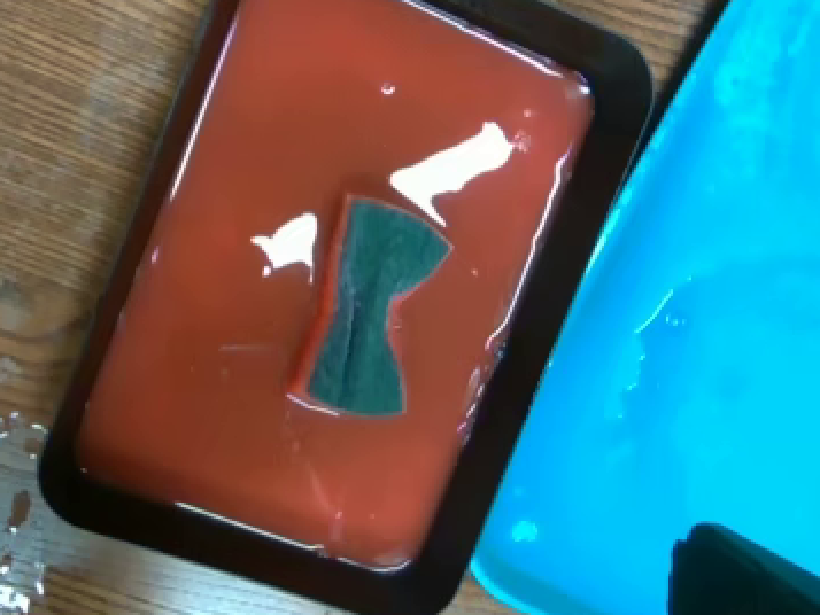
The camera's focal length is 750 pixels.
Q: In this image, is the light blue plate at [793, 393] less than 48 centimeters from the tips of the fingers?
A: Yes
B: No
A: A
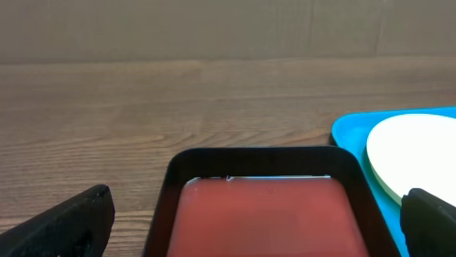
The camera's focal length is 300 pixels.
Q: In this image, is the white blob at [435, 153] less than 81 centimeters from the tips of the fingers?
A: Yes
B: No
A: A
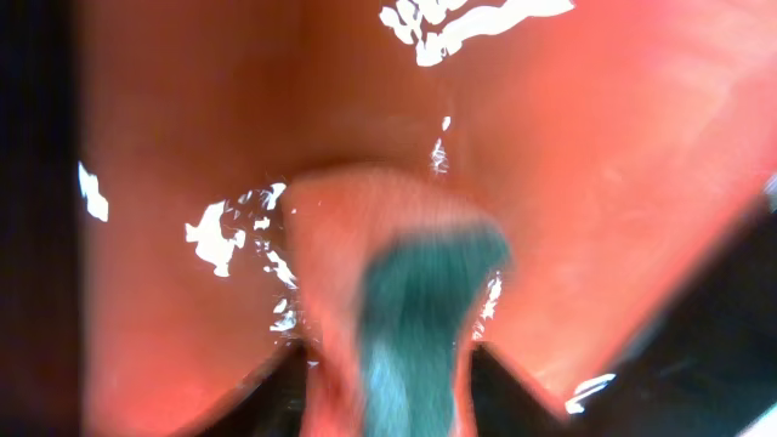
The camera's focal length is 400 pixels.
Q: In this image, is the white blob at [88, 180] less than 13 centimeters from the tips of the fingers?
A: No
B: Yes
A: B
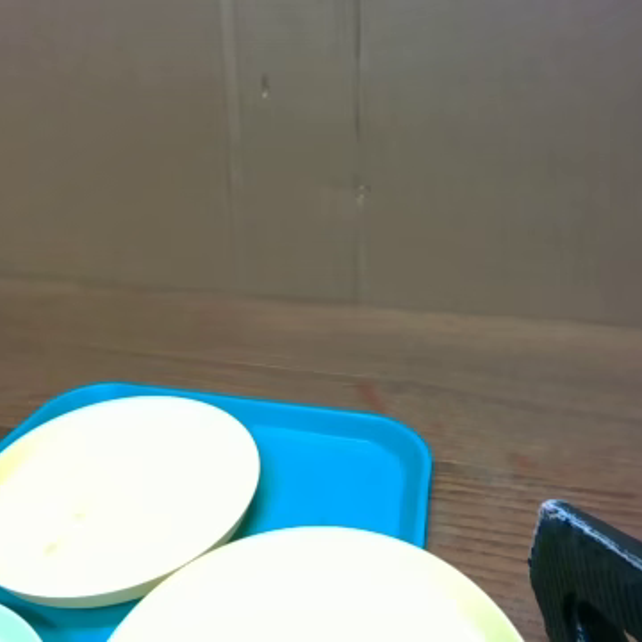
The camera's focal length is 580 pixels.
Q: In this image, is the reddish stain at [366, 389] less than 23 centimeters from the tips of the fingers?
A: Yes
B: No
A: B
